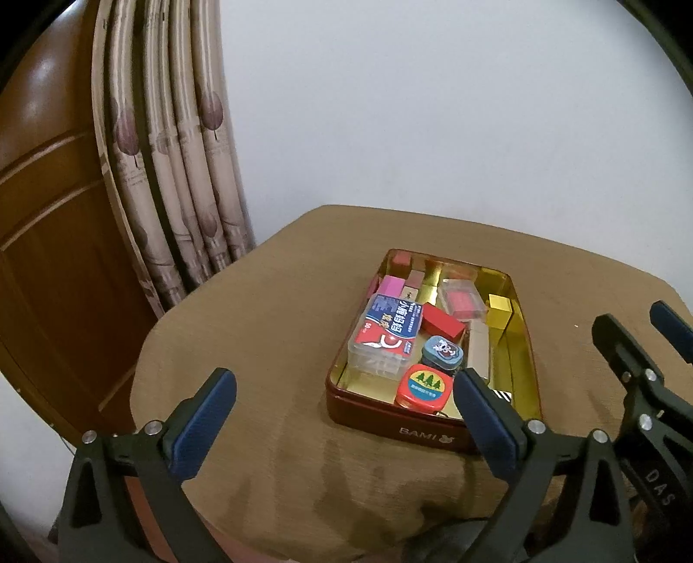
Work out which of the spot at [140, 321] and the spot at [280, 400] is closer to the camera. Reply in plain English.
Going with the spot at [280, 400].

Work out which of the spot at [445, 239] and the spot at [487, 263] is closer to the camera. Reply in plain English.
Going with the spot at [487, 263].

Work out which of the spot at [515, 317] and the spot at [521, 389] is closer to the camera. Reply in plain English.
Going with the spot at [521, 389].

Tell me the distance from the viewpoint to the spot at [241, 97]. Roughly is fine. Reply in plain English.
I'd estimate 634 mm.

